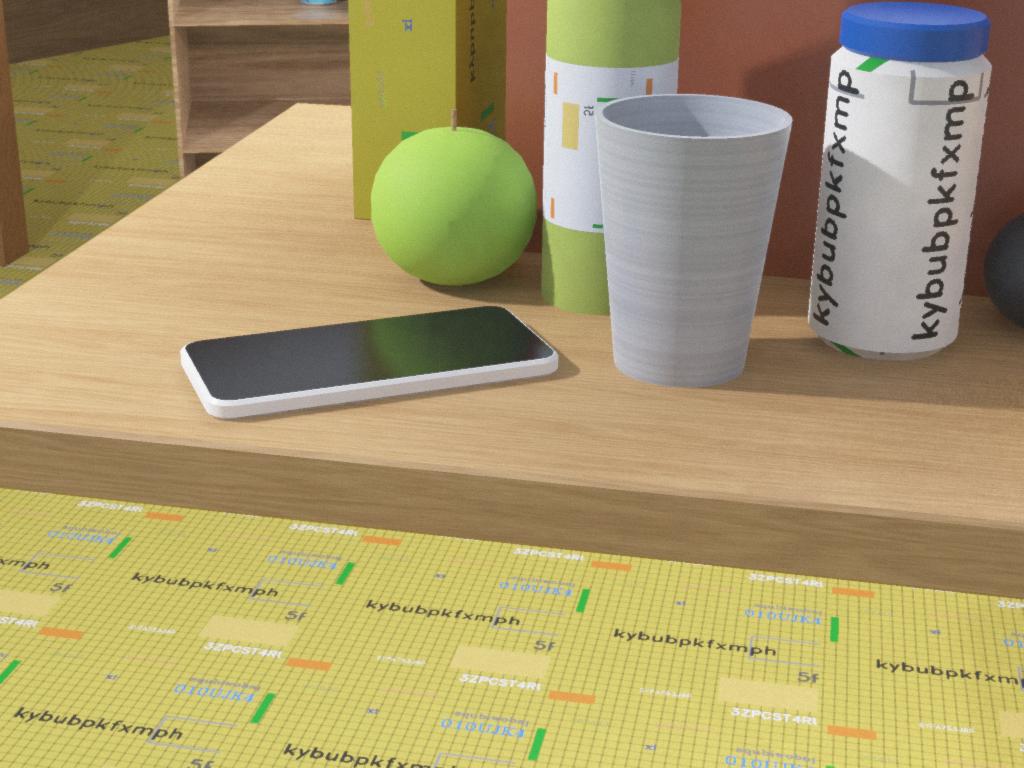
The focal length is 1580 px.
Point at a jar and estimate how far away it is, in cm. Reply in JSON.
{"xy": [899, 178], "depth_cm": 65.1}
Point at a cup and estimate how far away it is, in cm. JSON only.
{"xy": [687, 229], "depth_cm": 62.2}
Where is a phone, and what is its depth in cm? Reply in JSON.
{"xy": [363, 361], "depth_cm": 65.7}
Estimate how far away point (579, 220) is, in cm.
72.1
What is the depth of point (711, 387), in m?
0.657
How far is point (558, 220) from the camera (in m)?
0.729
